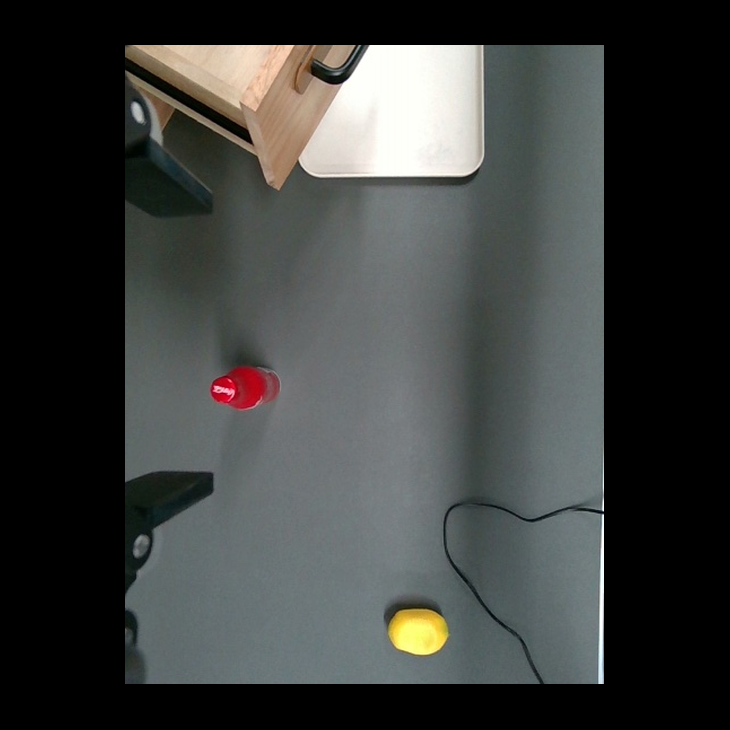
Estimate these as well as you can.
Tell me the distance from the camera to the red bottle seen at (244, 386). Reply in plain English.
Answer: The red bottle seen at (244, 386) sits about 46.7 cm away.
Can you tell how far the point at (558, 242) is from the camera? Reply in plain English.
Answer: 63.2 cm from the camera.
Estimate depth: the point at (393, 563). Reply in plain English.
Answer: Looks like 62.5 cm.
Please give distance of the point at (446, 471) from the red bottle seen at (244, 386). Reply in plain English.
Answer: Just about 32.2 cm.
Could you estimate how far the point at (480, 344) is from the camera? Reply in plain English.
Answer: Around 63.0 cm.
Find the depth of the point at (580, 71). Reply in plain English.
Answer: About 63.6 cm from the camera.
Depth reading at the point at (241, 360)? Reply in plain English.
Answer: Approximately 62.6 cm.
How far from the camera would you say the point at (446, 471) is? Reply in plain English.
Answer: 62.7 cm or so.
